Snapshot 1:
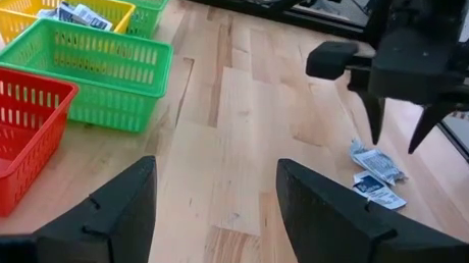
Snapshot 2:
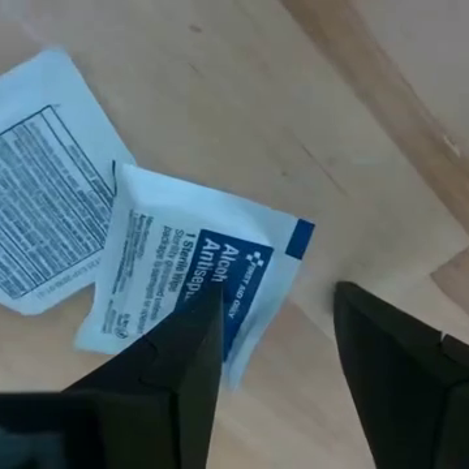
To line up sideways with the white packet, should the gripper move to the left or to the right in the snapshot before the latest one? right
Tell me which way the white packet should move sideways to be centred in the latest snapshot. right
